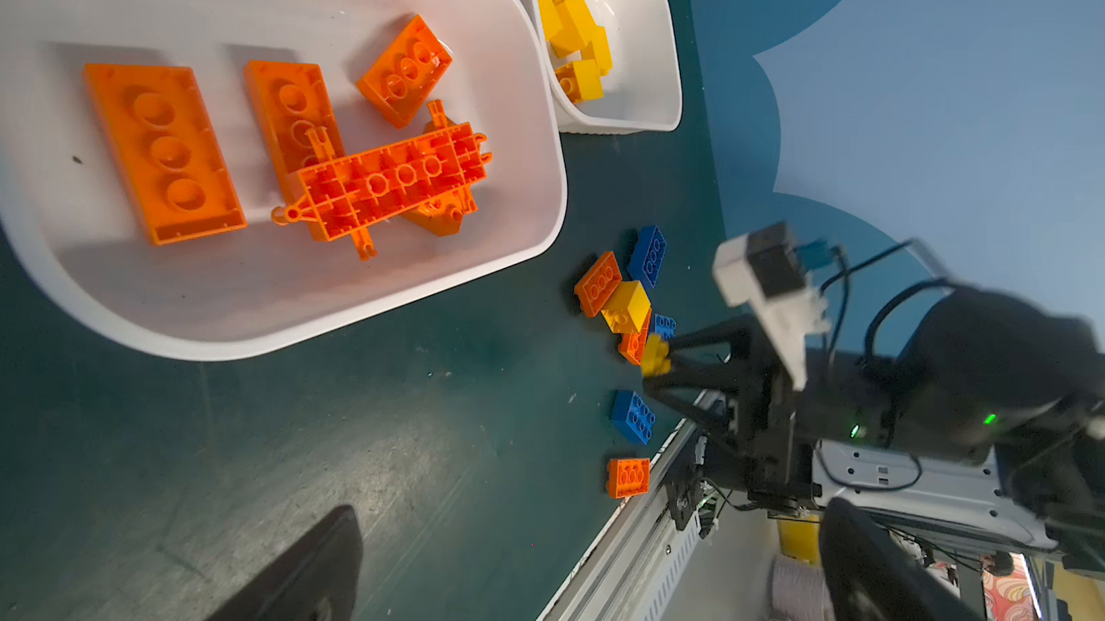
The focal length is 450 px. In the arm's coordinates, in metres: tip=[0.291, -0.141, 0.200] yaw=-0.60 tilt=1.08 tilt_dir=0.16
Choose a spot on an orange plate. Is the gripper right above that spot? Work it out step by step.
Orange plate: pixel (156, 123)
Where the gripper would land: (236, 432)
Error right in the picture ≈ -0.045 m
Error up in the picture ≈ 0.116 m
Picture right, in the arm's axes = (cos(yaw), sin(yaw)) = (cos(-0.60), sin(-0.60)) = (0.825, -0.565)
Picture up, in the arm's axes = (-sin(yaw), cos(yaw)) = (0.565, 0.825)
Move = error right × picture right + error up × picture up = -0.045 × (0.825, -0.565) + 0.116 × (0.565, 0.825) = (0.028, 0.121) m
Goal = tip + move = (0.291, -0.141) + (0.028, 0.121) = (0.319, -0.020) m
Distance to move = √(0.028² + 0.121²) = 0.124 m
Lined up (within 0.02 m)? 0.124 ≥ 0.02, so no
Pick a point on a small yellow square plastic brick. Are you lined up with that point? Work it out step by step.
Small yellow square plastic brick: pixel (628, 306)
Where the gripper would land: (236, 432)
Error right in the picture ≈ 0.301 m
Error up in the picture ≈ 0.070 m
Picture right, in the arm's axes = (cos(yaw), sin(yaw)) = (cos(-0.60), sin(-0.60)) = (0.825, -0.565)
Picture up, in the arm's axes = (-sin(yaw), cos(yaw)) = (0.565, 0.825)
Move = error right × picture right + error up × picture up = 0.301 × (0.825, -0.565) + 0.070 × (0.565, 0.825) = (0.288, -0.112) m
Goal = tip + move = (0.291, -0.141) + (0.288, -0.112) = (0.579, -0.253) m
Distance to move = √(0.288² + (-0.112)²) = 0.309 m
Lined up (within 0.02 m)? 0.309 ≥ 0.02, so no
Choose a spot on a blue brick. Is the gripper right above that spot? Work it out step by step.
Blue brick: pixel (632, 416)
Where the gripper would land: (236, 432)
Error right in the picture ≈ 0.321 m
Error up in the picture ≈ -0.026 m (as if seen from straight overhead; perspective puts the point's pixel above the landing spot)
Picture right, in the arm's axes = (cos(yaw), sin(yaw)) = (cos(-0.60), sin(-0.60)) = (0.825, -0.565)
Picture up, in the arm's axes = (-sin(yaw), cos(yaw)) = (0.565, 0.825)
Move = error right × picture right + error up × picture up = 0.321 × (0.825, -0.565) + (-0.026) × (0.565, 0.825) = (0.250, -0.203) m
Goal = tip + move = (0.291, -0.141) + (0.250, -0.203) = (0.541, -0.344) m
Distance to move = √(0.250² + (-0.203)²) = 0.322 m
Lined up (within 0.02 m)? 0.322 ≥ 0.02, so no
